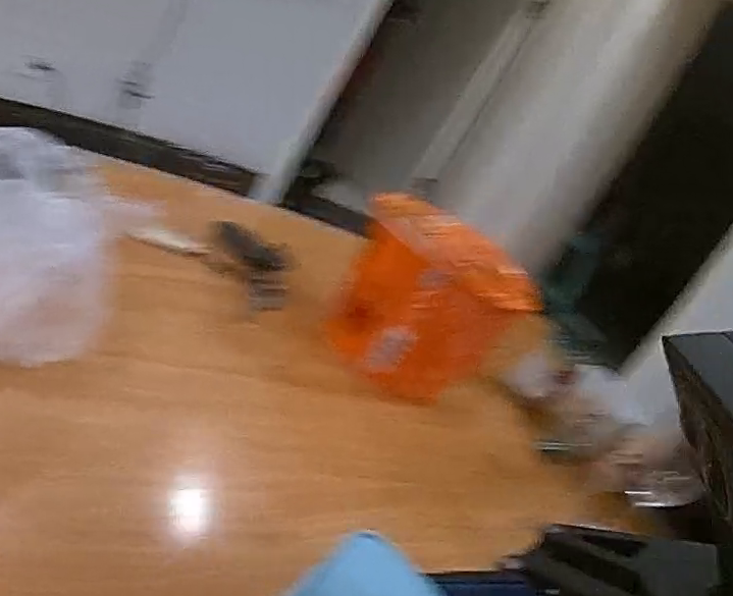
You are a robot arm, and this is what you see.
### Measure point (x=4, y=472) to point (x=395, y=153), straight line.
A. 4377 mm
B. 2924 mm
B

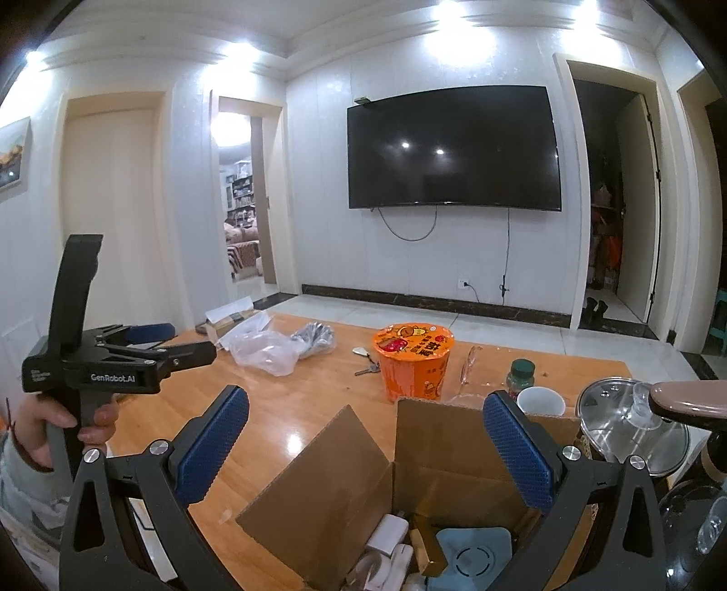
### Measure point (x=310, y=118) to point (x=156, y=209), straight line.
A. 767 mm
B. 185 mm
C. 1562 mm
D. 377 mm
C

